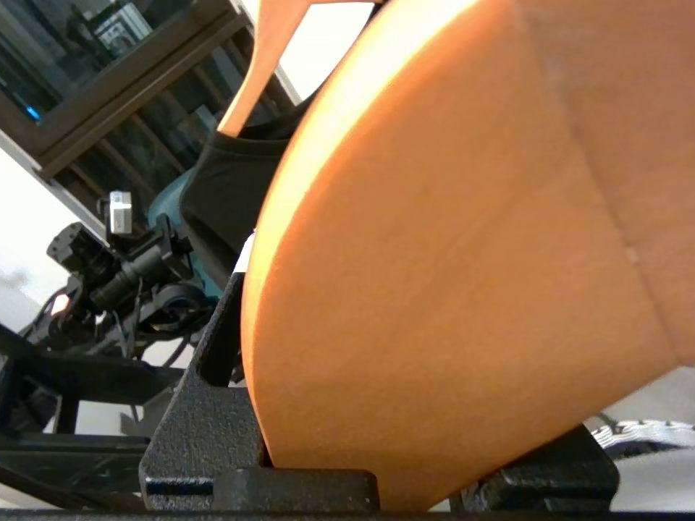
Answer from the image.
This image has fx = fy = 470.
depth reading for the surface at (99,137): 4.5 feet
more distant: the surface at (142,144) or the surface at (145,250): The surface at (142,144)
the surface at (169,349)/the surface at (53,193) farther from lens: The surface at (53,193)
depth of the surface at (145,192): 4.9 feet
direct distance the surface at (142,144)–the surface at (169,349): 3.3 feet
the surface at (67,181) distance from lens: 4.5 feet
